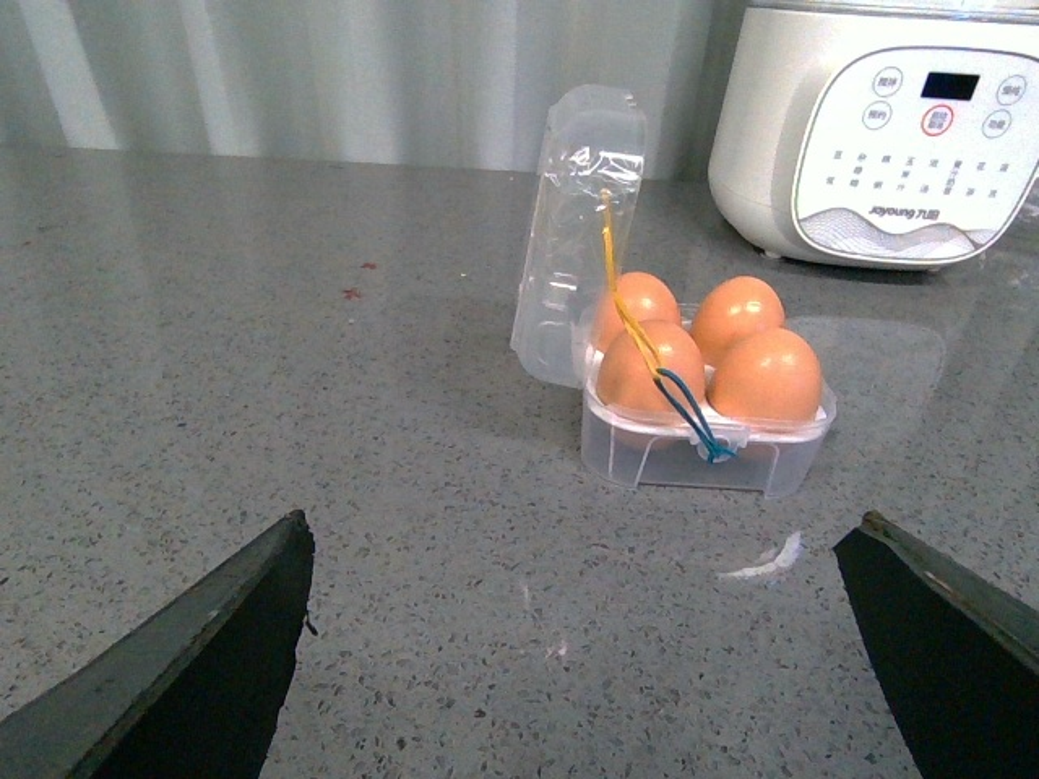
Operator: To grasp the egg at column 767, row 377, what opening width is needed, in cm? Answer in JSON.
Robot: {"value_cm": 4.0}
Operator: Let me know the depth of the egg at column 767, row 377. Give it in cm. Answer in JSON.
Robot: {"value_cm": 24.3}
